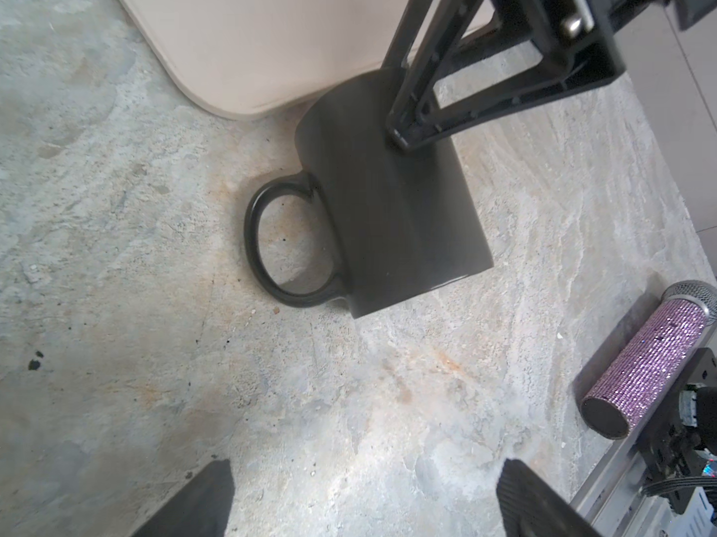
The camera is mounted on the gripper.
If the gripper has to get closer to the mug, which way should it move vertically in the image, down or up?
up
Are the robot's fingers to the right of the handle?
yep
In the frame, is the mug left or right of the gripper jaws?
right
